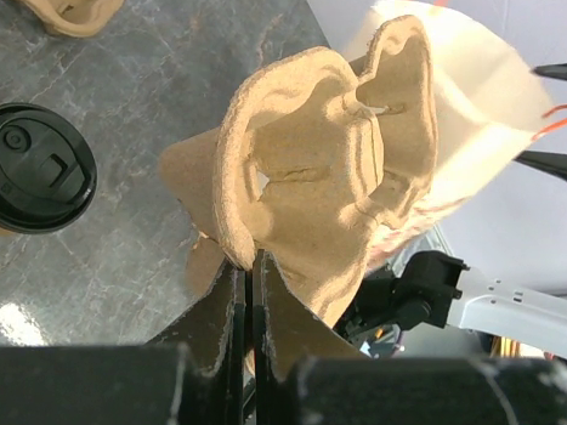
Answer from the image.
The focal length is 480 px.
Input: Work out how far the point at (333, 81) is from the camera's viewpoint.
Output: 17.9 cm
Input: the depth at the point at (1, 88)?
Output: 38.9 cm
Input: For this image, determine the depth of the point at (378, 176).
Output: 21.7 cm
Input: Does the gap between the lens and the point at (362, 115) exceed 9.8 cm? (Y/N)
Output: Y
